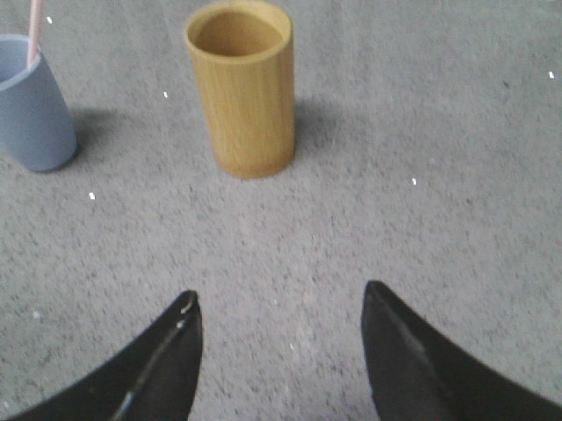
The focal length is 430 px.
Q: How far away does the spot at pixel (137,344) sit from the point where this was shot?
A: 8.5 cm
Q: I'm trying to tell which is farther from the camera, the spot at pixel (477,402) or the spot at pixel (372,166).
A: The spot at pixel (372,166)
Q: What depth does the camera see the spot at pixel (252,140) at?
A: 35.2 cm
